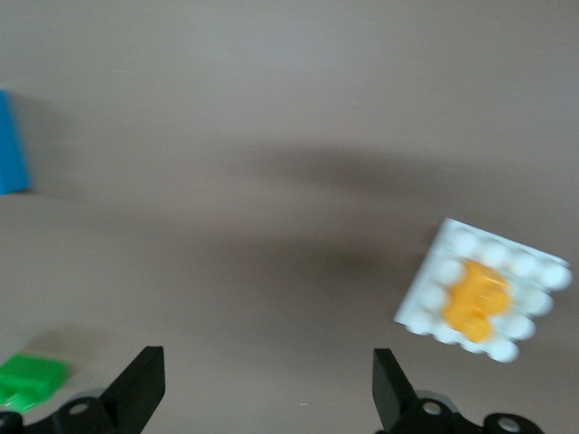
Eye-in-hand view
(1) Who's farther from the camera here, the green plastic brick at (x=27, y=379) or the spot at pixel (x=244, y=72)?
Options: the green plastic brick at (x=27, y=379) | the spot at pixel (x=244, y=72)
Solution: the green plastic brick at (x=27, y=379)
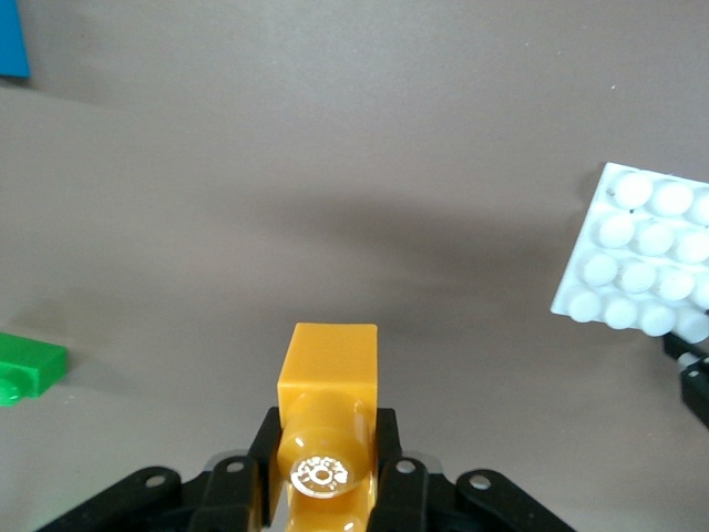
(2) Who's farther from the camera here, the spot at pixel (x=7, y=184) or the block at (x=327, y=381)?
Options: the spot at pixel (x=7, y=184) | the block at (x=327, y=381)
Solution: the spot at pixel (x=7, y=184)
